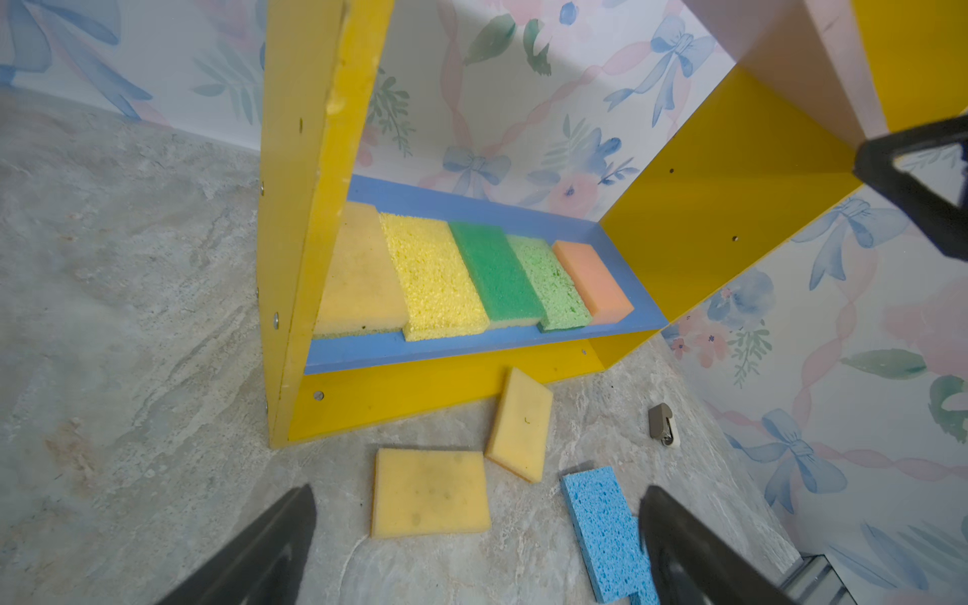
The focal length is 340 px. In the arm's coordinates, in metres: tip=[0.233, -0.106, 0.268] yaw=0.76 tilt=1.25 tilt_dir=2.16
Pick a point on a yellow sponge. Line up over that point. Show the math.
Yellow sponge: at (445, 307)
Where the gripper would land: (321, 596)
Error right in the image ≈ 0.026 m
Error up in the image ≈ 0.165 m
Image right, in the arm's axes = (cos(yaw), sin(yaw)) = (cos(0.76), sin(0.76)) = (0.725, 0.689)
Image up, in the arm's axes = (-sin(yaw), cos(yaw)) = (-0.689, 0.725)
Move = error right × image right + error up × image up = 0.026 × (0.725, 0.689) + 0.165 × (-0.689, 0.725) = (-0.095, 0.138) m
New position = tip + move = (0.233, -0.106) + (-0.095, 0.138) = (0.138, 0.032) m
Length of the move = √((-0.095)² + 0.138²) = 0.168 m
Lined up to begin with (within 0.02 m)? 0.168 ≥ 0.02, so no
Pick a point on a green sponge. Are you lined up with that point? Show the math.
Green sponge: at (512, 305)
Where the gripper would land: (321, 596)
Error right in the image ≈ 0.090 m
Error up in the image ≈ 0.190 m
Image right, in the arm's axes = (cos(yaw), sin(yaw)) = (cos(0.76), sin(0.76)) = (0.725, 0.689)
Image up, in the arm's axes = (-sin(yaw), cos(yaw)) = (-0.689, 0.725)
Move = error right × image right + error up × image up = 0.090 × (0.725, 0.689) + 0.190 × (-0.689, 0.725) = (-0.066, 0.200) m
New position = tip + move = (0.233, -0.106) + (-0.066, 0.200) = (0.167, 0.094) m
Length of the move = √((-0.066)² + 0.200²) = 0.211 m
Lined up (within 0.02 m)? 0.211 ≥ 0.02, so no
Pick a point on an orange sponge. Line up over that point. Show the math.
Orange sponge: at (606, 301)
Where the gripper would land: (321, 596)
Error right in the image ≈ 0.214 m
Error up in the image ≈ 0.241 m
Image right, in the arm's axes = (cos(yaw), sin(yaw)) = (cos(0.76), sin(0.76)) = (0.725, 0.689)
Image up, in the arm's axes = (-sin(yaw), cos(yaw)) = (-0.689, 0.725)
Move = error right × image right + error up × image up = 0.214 × (0.725, 0.689) + 0.241 × (-0.689, 0.725) = (-0.011, 0.322) m
New position = tip + move = (0.233, -0.106) + (-0.011, 0.322) = (0.222, 0.216) m
Length of the move = √((-0.011)² + 0.322²) = 0.322 m
Lined up to begin with (within 0.02 m)? 0.322 ≥ 0.02, so no
